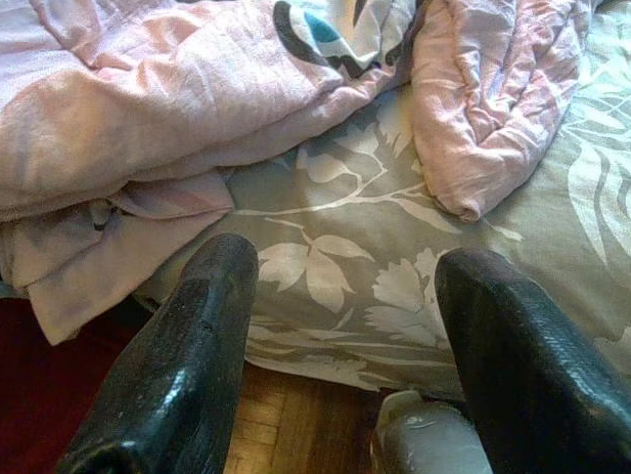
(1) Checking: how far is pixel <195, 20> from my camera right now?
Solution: 31.5 cm
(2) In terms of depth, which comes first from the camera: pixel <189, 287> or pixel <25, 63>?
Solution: Pixel <189, 287>
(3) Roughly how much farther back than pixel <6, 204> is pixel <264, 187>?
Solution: 6.8 cm
